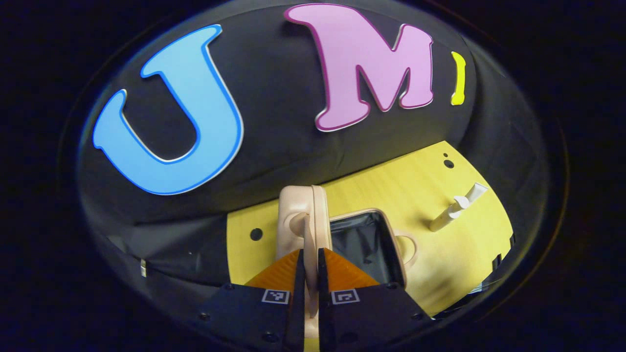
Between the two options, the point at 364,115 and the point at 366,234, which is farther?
the point at 366,234

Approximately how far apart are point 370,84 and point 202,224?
0.732 m

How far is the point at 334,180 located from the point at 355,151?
0.735 feet

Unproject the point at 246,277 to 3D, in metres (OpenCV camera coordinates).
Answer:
(-0.234, 0.374, 0.396)

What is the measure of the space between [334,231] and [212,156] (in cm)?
38.1

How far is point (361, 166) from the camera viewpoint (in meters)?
0.510

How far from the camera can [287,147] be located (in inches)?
11.86

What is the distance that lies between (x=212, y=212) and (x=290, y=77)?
0.535 metres

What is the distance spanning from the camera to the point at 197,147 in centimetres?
20.2

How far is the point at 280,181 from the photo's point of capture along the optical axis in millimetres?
410

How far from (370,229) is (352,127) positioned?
331 millimetres

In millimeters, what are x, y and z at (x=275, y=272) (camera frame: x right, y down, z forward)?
(-30, 76, 94)

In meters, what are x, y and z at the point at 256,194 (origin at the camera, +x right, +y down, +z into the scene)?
(-0.179, 0.051, 0.445)

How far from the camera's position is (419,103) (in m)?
0.295

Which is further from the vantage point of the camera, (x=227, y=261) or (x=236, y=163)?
(x=227, y=261)

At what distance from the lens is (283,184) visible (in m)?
0.437

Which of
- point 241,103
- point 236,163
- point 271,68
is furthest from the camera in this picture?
point 236,163

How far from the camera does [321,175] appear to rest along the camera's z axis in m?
0.467

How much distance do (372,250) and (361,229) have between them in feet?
0.276

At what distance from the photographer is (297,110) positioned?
0.235 m

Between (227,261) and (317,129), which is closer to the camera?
(317,129)

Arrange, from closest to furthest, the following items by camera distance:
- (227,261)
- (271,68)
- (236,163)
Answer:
1. (271,68)
2. (236,163)
3. (227,261)

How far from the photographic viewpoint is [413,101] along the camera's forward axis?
284 mm
